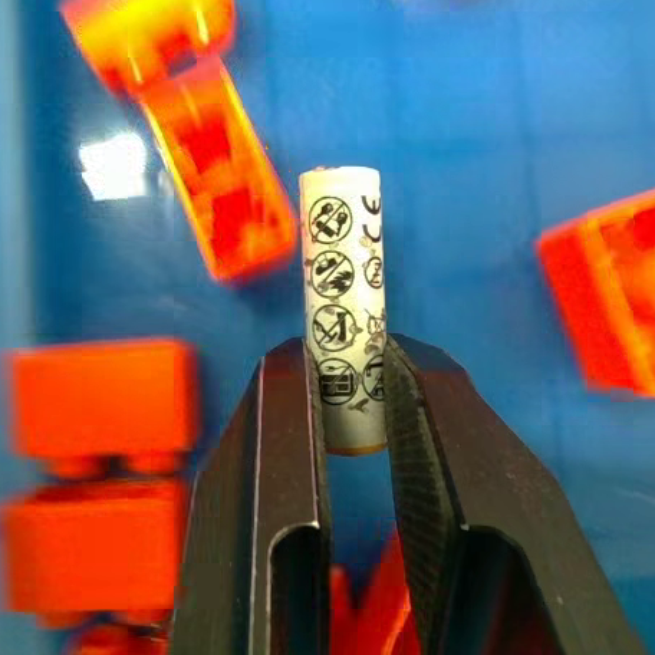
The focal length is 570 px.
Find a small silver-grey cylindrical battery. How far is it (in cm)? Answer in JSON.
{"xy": [341, 198], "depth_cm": 9.6}
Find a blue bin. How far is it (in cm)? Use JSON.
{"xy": [516, 108], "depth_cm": 13.0}
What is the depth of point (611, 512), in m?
0.123
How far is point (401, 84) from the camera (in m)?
0.130
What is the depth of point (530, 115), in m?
0.130
